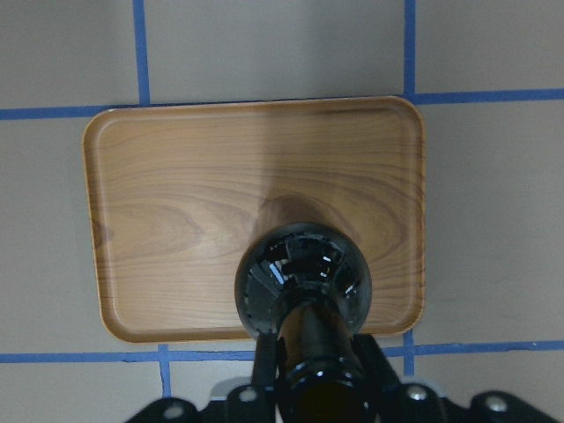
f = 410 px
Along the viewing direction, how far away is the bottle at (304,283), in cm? 19.5 centimetres
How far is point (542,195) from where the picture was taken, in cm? 38.5 centimetres
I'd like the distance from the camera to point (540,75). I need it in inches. 14.6 inches
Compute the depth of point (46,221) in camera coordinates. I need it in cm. 39.4 centimetres
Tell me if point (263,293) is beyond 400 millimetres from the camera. no
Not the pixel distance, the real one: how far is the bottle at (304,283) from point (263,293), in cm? 2.1 centimetres
